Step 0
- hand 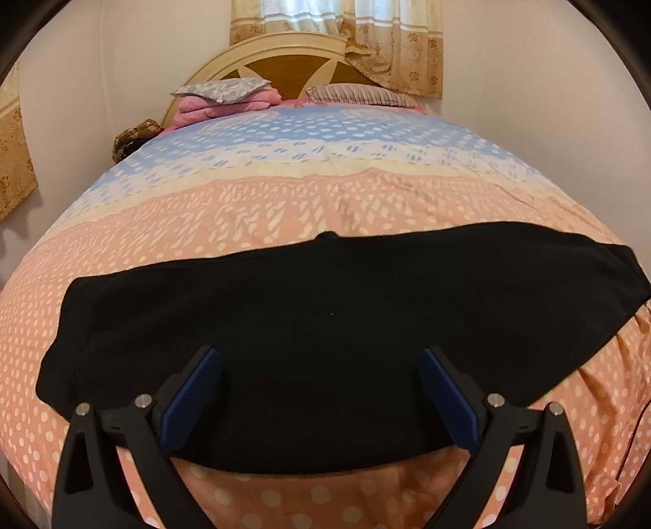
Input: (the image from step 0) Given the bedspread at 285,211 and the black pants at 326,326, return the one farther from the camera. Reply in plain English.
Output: The bedspread is further away.
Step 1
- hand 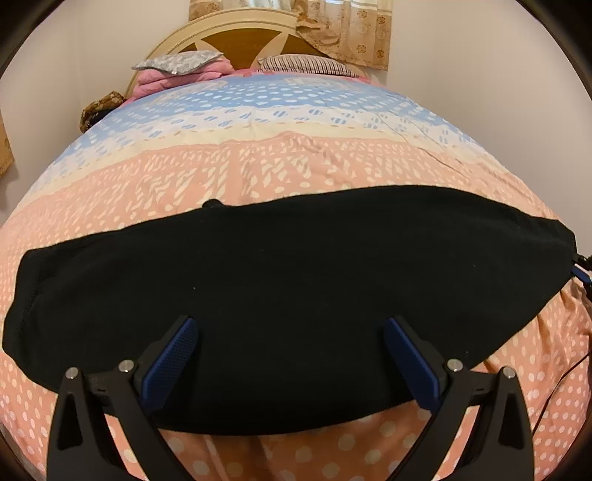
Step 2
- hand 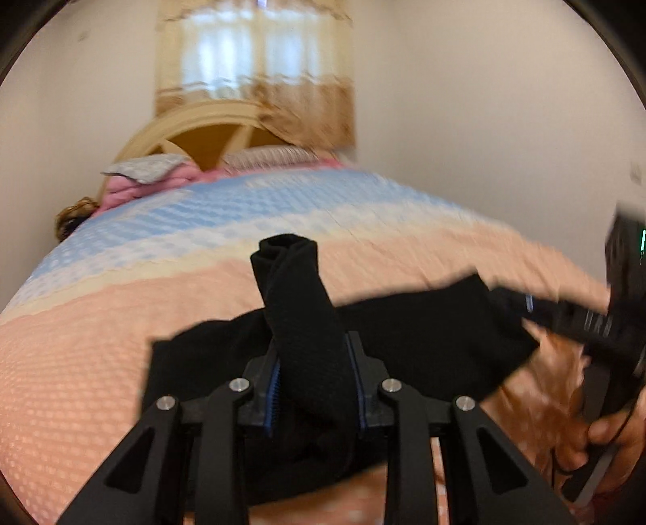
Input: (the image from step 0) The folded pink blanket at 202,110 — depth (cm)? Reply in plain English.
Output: I'd say 96.4cm.
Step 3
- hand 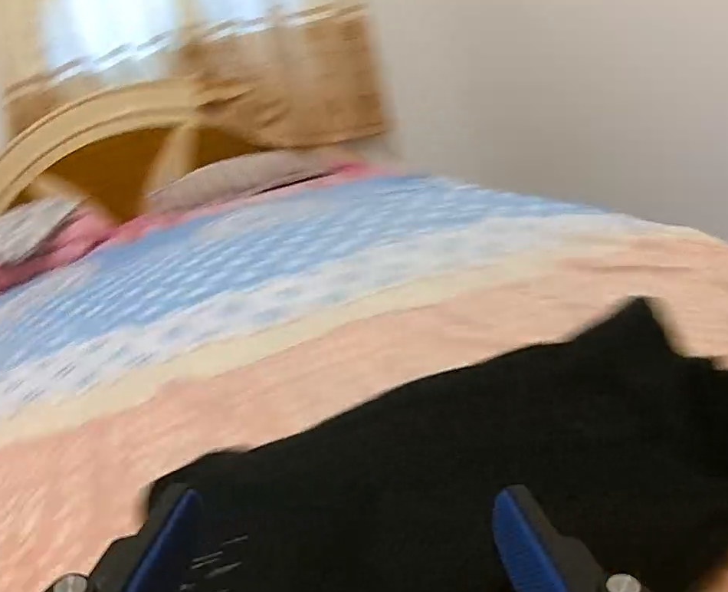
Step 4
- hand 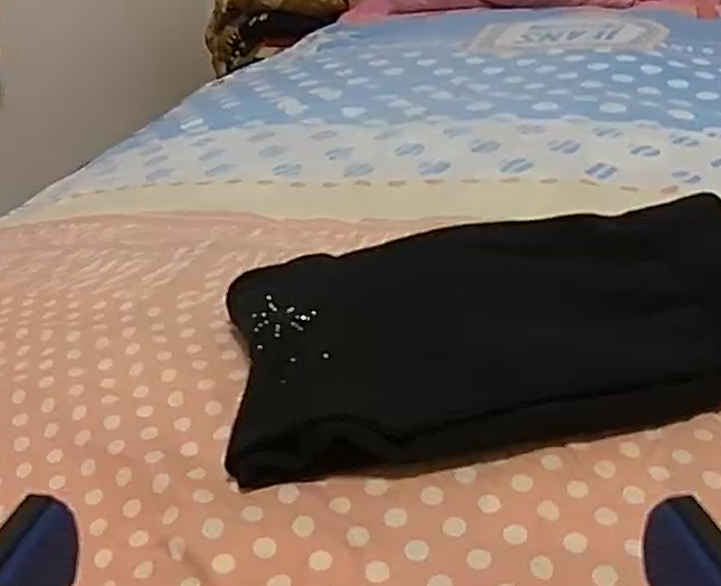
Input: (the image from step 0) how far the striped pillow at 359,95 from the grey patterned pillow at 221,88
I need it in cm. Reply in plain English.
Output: I get 77.4cm.
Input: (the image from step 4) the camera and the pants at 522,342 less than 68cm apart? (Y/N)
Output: Y
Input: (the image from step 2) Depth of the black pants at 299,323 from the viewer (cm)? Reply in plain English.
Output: Around 10.2cm.
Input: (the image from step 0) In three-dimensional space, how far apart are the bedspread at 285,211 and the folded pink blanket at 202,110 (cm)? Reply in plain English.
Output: Around 117.8cm, point to point.
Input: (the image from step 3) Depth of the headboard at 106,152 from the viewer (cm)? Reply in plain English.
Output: Close to 152.9cm.
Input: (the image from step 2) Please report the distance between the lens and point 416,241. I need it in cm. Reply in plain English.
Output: It's about 43.0cm away.
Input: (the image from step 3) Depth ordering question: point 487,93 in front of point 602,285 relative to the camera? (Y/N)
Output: N
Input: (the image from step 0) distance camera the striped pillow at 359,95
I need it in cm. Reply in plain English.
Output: The depth is 116.7cm.
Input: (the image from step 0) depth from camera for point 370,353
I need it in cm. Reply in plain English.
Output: 13.0cm from the camera.
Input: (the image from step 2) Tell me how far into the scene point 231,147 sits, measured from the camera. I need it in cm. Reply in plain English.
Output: Point 231,147 sits about 150.1cm away.
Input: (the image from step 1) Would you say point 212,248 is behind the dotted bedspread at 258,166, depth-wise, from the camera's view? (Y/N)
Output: N
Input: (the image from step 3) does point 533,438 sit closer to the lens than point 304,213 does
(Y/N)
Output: Y
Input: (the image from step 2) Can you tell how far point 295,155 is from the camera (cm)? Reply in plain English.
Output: Roughly 144.5cm from the viewpoint.
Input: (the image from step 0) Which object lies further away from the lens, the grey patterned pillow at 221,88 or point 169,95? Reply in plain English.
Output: Point 169,95 is deeper.
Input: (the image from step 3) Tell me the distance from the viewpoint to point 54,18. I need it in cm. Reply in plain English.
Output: The depth is 131.0cm.
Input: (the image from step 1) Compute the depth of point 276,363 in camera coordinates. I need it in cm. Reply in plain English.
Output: Roughly 11.1cm from the viewpoint.
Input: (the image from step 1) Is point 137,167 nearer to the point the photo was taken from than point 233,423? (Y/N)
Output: N
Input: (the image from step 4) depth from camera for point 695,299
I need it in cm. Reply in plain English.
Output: Looks like 32.2cm.
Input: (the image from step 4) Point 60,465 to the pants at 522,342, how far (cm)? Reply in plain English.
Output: Straight line: 22.9cm.
